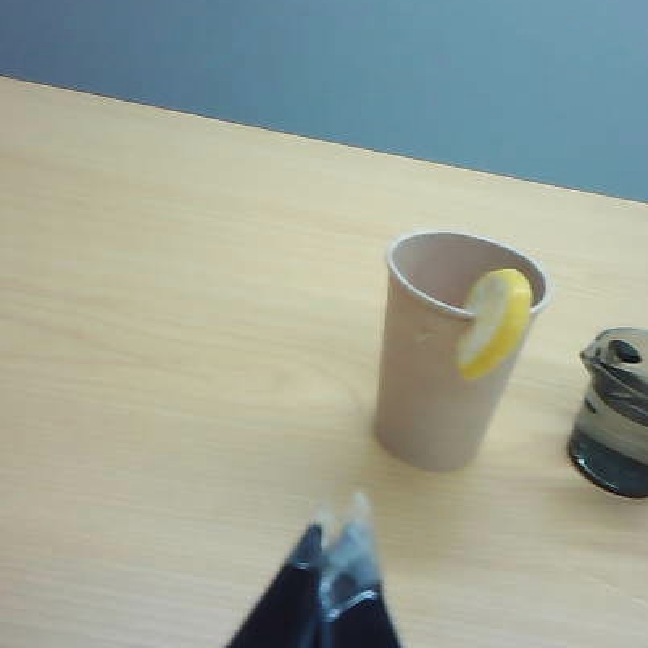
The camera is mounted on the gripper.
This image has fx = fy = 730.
Ignoring left-right and up-down, how far ahead of the fingers along the approach axis is the beige paper cup (centimeters)? Round it. -> 19 centimetres
How far laterally do the gripper fingers have to travel to be aligned with the beige paper cup (centimeters)? Round it. -> 2 centimetres right
